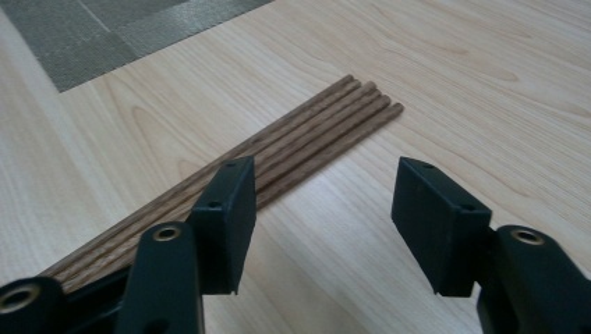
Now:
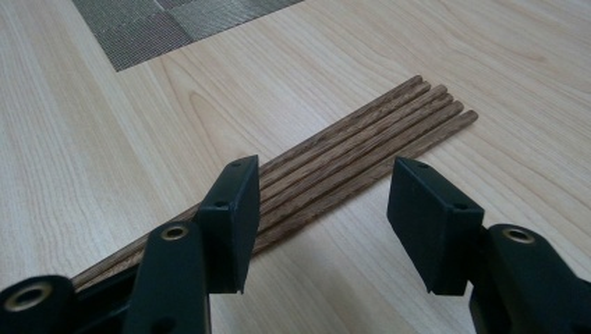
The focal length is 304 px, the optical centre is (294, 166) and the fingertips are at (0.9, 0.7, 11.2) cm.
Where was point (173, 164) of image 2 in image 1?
[115, 176]
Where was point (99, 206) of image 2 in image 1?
[40, 222]
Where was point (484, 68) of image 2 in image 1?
[412, 64]
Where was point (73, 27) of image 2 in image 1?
[16, 52]
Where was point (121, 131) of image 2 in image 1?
[64, 149]
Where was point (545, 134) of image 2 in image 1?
[466, 119]
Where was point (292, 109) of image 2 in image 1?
[230, 115]
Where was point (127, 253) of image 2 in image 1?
[65, 265]
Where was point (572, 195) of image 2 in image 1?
[488, 172]
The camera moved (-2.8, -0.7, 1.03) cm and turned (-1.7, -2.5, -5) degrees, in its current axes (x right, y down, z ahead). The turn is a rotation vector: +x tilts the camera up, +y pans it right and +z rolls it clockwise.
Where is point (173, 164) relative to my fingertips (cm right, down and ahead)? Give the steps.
Same point in image 1: (115, 176)
Lens distortion: small
Without the rotation = (115, 176) rotated by (1.7, 2.5, 5) degrees = (133, 152)
Disparity in x = 133 - 173 = -40 px
Pixels from centre = 133 - 294 = -161 px
Depth = (focal length * move right - pixels from centre * move ahead) / disparity = (304 * (-2.8) - (-161) * 1.03) / (-40) = (-851.2 - (-165.83)) / (-40) = -685.37 / (-40) = 17.1 cm
Right of the camera = (x - centre x) * depth / focal length = (173 - 294) * 17.1 / 304 = -6.8 cm
Down from the camera = (y - centre y) * depth / focal length = (164 - 166) * 17.1 / 304 = -0.1 cm
Offset = (right, down, depth) - fingertips = (-6.8, -0.1, 17.1) - (0.9, 0.7, 11.2) = (-7.7, -0.8, 5.9) cm
If I closed now, would that point be between the fingertips? no
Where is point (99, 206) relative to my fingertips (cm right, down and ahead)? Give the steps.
Same point in image 1: (40, 222)
Lens distortion: small
Without the rotation = (40, 222) rotated by (1.7, 2.5, 5) degrees = (59, 190)
Disparity in x = 59 - 99 = -40 px
Pixels from centre = 59 - 294 = -235 px
Depth = (focal length * move right - pixels from centre * move ahead) / disparity = (304 * (-2.8) - (-235) * 1.03) / (-40) = (-851.2 - (-242.05)) / (-40) = -609.15 / (-40) = 15.2 cm
Right of the camera ≈ -9.9 cm
Down from the camera ≈ 2.0 cm
Offset = (right, down, depth) - fingertips = (-9.9, 2.0, 15.2) - (0.9, 0.7, 11.2) = (-10.8, 1.3, 4.0) cm
If I closed now, would that point be between the fingertips? no
